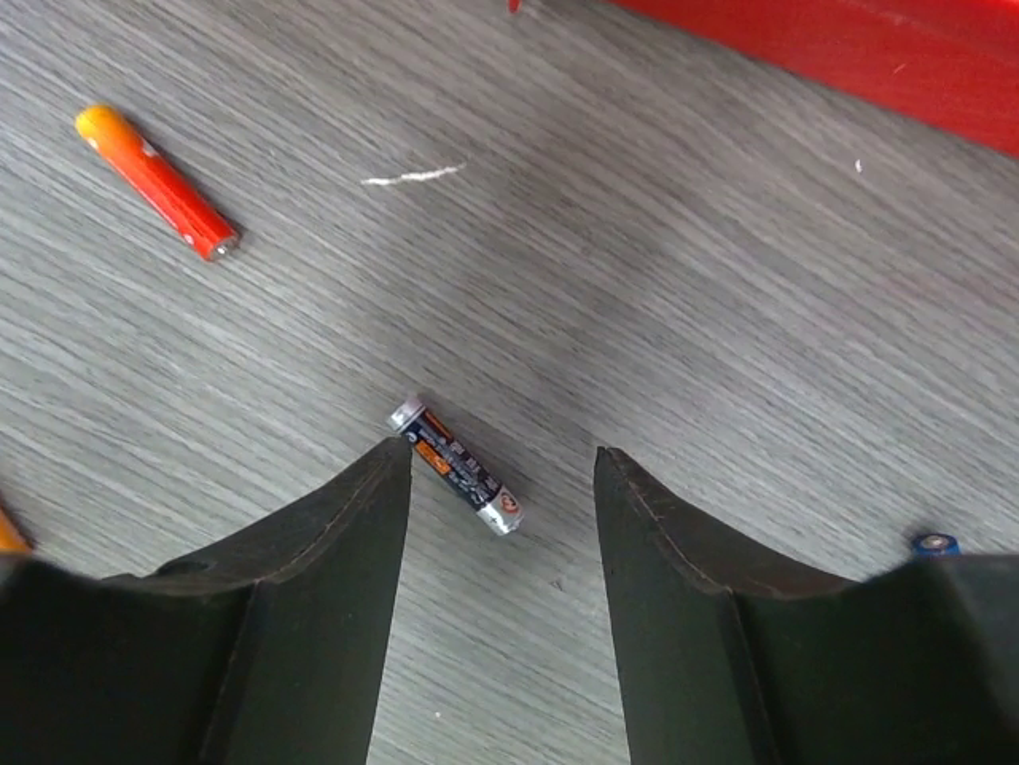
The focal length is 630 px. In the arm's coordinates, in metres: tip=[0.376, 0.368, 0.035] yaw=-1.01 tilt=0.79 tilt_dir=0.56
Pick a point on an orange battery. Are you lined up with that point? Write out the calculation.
Orange battery: pixel (101, 126)
Going straight down, the gripper lands at: (501, 445)
Offset right in the image: about -0.095 m
Offset up in the image: about 0.078 m
Image right, in the arm's axes = (cos(yaw), sin(yaw)) = (cos(-1.01), sin(-1.01)) = (0.532, -0.847)
Image up, in the arm's axes = (-sin(yaw), cos(yaw)) = (0.847, 0.532)
Move = offset right * image right + offset up * image up = -0.095 * (0.532, -0.847) + 0.078 * (0.847, 0.532) = (0.016, 0.122) m
Goal = tip + move = (0.376, 0.368) + (0.016, 0.122) = (0.392, 0.490) m
Distance to move = sqrt(0.016^2 + 0.122^2) = 0.123 m
Lined up (within 0.02 m)? 0.123 >= 0.02, so no
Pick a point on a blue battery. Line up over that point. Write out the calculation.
Blue battery: pixel (946, 542)
Going straight down, the gripper lands at: (501, 445)
Offset right in the image: about 0.117 m
Offset up in the image: about -0.024 m
Image right, in the arm's axes = (cos(yaw), sin(yaw)) = (cos(-1.01), sin(-1.01)) = (0.532, -0.847)
Image up, in the arm's axes = (-sin(yaw), cos(yaw)) = (0.847, 0.532)
Move = offset right * image right + offset up * image up = 0.117 * (0.532, -0.847) + (-0.024) * (0.847, 0.532) = (0.042, -0.112) m
Goal = tip + move = (0.376, 0.368) + (0.042, -0.112) = (0.418, 0.256) m
Distance to move = sqrt(0.042^2 + (-0.112)^2) = 0.120 m
Already lined up (within 0.02 m)? 0.120 >= 0.02, so no
